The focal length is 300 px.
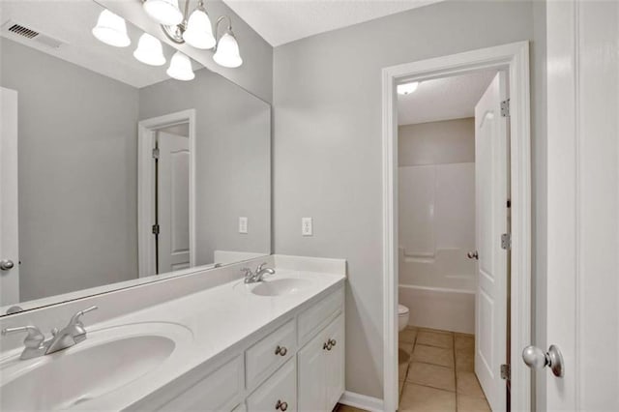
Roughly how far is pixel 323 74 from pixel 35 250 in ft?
5.76

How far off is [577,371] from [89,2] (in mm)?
1775

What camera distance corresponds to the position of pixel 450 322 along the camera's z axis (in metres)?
3.18

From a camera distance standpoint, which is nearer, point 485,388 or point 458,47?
point 458,47

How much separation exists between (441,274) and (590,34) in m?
3.49

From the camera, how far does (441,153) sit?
3682mm

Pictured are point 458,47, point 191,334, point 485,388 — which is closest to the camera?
point 191,334

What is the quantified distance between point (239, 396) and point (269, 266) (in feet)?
3.73

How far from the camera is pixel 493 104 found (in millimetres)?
1827

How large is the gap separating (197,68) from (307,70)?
772mm

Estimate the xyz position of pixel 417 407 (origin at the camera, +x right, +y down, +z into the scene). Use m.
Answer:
(0.68, 1.27, 1.87)

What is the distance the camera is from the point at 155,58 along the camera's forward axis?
136 cm

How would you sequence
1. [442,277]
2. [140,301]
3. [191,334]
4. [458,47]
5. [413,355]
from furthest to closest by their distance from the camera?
[442,277]
[413,355]
[458,47]
[140,301]
[191,334]

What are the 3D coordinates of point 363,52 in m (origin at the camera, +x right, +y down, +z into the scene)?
(0.34, -0.97, 1.88)

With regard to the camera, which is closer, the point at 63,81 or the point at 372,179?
the point at 63,81

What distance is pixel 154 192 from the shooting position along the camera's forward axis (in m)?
1.35

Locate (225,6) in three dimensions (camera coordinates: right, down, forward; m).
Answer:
(-0.49, -1.17, 1.74)

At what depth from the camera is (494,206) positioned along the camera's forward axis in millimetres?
1797

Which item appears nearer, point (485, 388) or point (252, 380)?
point (252, 380)

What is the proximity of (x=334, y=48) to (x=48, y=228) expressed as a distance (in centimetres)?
180

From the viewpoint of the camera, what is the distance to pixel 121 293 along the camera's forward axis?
1175 millimetres

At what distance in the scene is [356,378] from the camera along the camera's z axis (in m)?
1.87

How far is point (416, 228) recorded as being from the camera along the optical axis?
3762 millimetres
